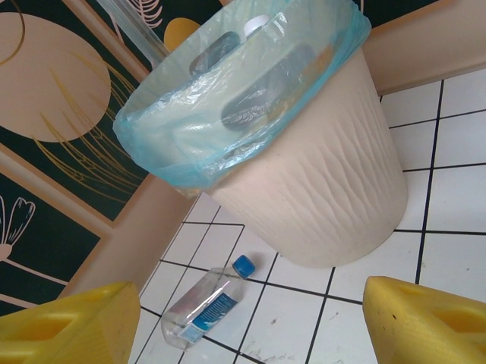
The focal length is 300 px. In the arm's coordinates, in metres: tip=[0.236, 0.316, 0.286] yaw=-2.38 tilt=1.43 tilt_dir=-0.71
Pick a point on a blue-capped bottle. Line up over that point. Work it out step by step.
Blue-capped bottle: pixel (216, 293)
Spot straight below the gripper: below the image
Gap right in the image ≈ -0.208 m
Gap up in the image ≈ 0.199 m
Image right, in the arm's axes = (cos(yaw), sin(yaw)) = (cos(-2.38), sin(-2.38)) = (-0.724, -0.690)
Image up, in the arm's axes = (-sin(yaw), cos(yaw)) = (0.690, -0.724)
Move = gap right × image right + gap up × image up = -0.208 × (-0.724, -0.690) + 0.199 × (0.690, -0.724) = (0.288, -0.001) m
New position = tip + move = (0.236, 0.316) + (0.288, -0.001) = (0.524, 0.315) m
Length of the move = √(0.288² + (-0.001)²) = 0.288 m
Lined up before moving (within 0.02 m)? 0.288 ≥ 0.02, so no
